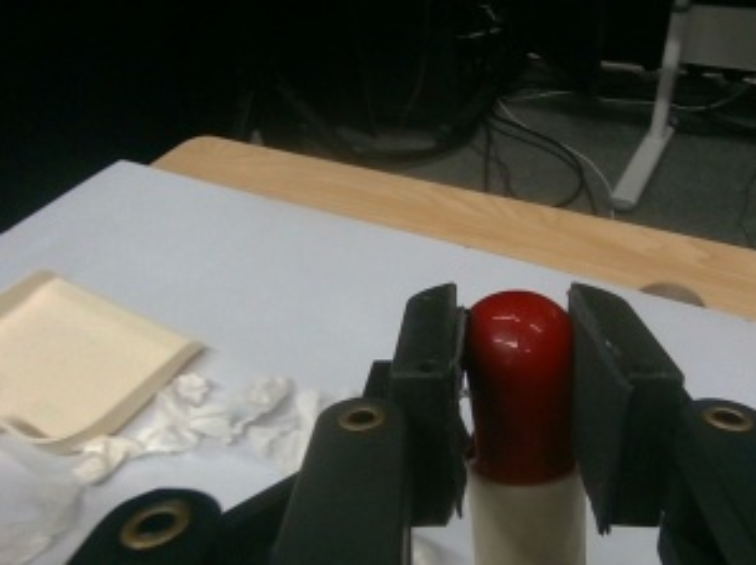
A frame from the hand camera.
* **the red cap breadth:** 0.7 inches
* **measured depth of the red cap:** 3.5 inches
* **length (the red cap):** 1.3 inches
